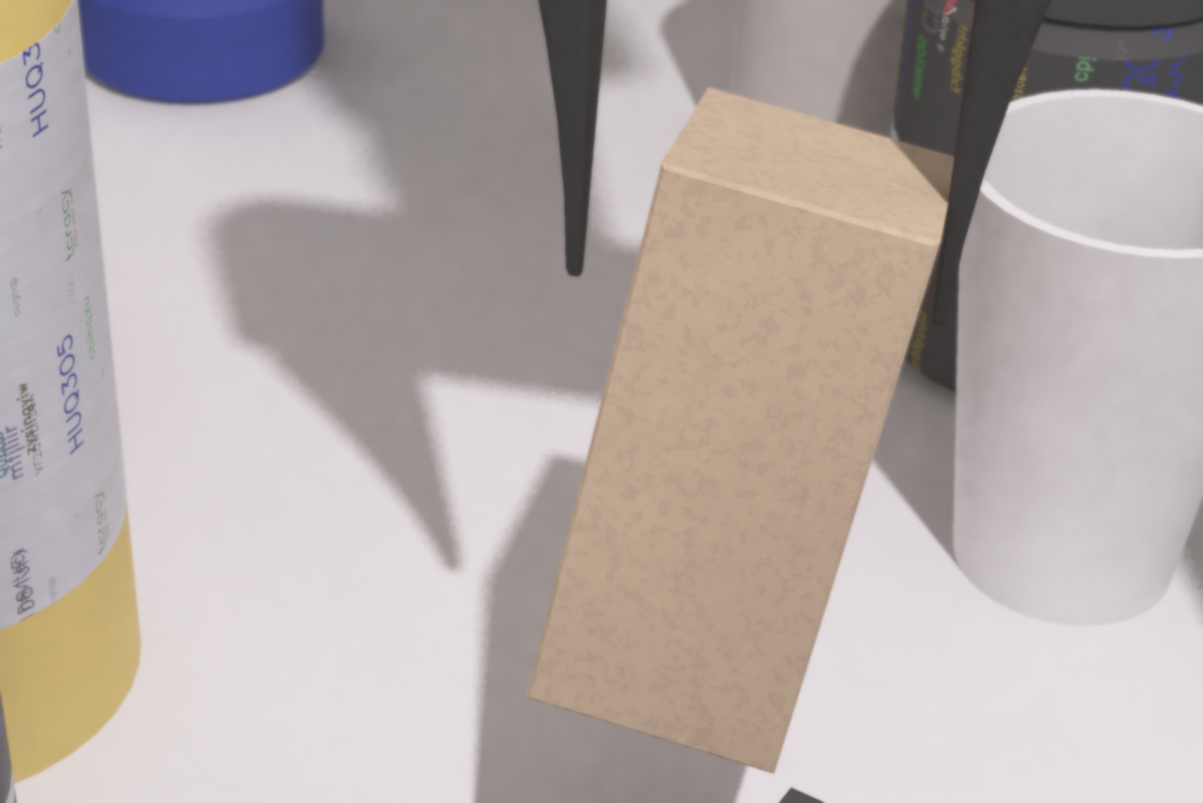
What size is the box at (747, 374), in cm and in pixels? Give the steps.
True size ≈ 11.4 cm
Edge pixels: (638, 731), (825, 121)
Size in the image = sqrt((825 - 638)^2 + (731 - 121)^2) = 638 px
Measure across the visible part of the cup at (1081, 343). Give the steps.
True size ≈ 11.9 cm
Edge pixels: (1075, 624), (1087, 90)
Size in the image = sqrt((1087 - 1075)^2 + (624 - 90)^2) = 534 px
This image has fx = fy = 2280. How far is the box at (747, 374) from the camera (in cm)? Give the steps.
Distance from the camera = focal length * true size / size in the image = 2280 * 11.4 / 638 = 40.7 cm
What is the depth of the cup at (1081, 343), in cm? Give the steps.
Distance from the camera = focal length * true size / size in the image = 2280 * 11.9 / 534 = 50.8 cm
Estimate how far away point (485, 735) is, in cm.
47.9
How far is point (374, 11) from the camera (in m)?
0.769
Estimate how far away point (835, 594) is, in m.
0.522
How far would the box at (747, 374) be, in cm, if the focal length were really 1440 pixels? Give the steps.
Distance from the camera = focal length * true size / size in the image = 1440 * 11.4 / 638 = 25.7 cm
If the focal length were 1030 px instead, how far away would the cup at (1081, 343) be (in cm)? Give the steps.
Distance from the camera = focal length * true size / size in the image = 1030 * 11.9 / 534 = 23.0 cm
